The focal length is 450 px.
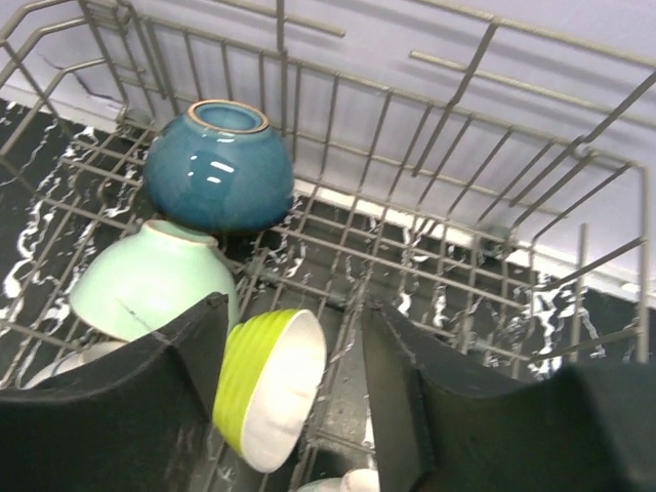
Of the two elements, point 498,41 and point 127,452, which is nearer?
point 127,452

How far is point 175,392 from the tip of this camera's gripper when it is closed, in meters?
0.06

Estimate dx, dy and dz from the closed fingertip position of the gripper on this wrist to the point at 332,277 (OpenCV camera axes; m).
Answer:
(0.016, 0.009, 0.258)

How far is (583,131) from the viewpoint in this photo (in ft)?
1.00

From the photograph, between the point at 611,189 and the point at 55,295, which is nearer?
the point at 611,189

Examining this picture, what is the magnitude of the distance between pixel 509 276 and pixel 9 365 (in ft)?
1.47

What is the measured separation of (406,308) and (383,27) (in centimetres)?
23.6

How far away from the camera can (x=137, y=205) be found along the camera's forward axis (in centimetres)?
41.3

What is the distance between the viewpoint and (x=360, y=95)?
0.33 metres

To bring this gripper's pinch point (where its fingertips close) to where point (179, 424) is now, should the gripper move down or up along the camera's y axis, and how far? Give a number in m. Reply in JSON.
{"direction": "down", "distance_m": 0.020}

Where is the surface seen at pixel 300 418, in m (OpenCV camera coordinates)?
(-0.019, 0.120, 0.305)

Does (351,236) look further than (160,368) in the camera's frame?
Yes

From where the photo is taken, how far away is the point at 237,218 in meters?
0.33

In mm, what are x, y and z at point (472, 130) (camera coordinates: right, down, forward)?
(106, -85, 331)

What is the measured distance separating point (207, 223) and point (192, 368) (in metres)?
0.23

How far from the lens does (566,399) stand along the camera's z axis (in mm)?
38

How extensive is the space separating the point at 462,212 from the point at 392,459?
350 millimetres

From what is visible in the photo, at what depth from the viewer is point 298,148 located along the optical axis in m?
0.41

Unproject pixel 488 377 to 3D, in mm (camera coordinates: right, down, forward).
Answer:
(28, 23, 78)

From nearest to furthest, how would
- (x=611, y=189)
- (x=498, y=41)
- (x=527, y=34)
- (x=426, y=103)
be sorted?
(x=527, y=34) → (x=498, y=41) → (x=426, y=103) → (x=611, y=189)

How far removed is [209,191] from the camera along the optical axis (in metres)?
0.32

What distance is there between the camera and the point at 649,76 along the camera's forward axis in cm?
23.8

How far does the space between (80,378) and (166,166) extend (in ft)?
0.89

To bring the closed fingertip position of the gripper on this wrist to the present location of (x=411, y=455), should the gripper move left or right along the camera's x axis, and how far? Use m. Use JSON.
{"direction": "right", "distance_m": 0.027}

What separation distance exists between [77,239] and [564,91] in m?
0.40

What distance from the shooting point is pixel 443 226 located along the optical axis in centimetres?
43.8

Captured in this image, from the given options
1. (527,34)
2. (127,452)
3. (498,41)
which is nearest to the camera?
(127,452)
